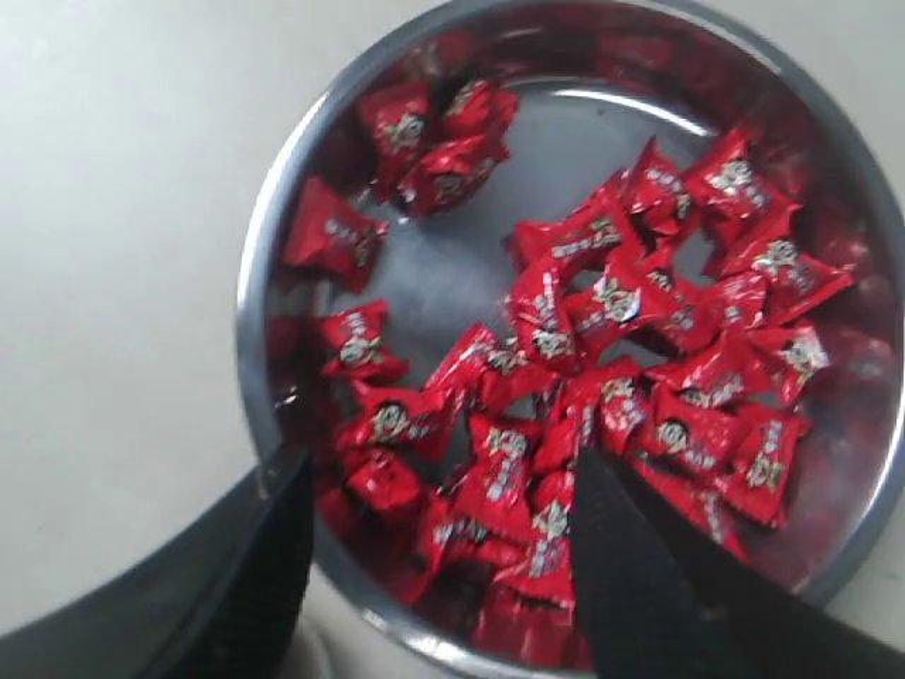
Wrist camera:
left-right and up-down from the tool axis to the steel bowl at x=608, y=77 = right by 6.5 cm, up by 6.2 cm
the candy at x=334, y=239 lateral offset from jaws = left by 3.7 cm
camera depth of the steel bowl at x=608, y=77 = 27.7 cm
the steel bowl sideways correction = right by 6.5 cm
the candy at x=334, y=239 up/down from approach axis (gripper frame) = up by 1.2 cm
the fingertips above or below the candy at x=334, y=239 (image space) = below
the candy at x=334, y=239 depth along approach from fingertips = 12.7 cm
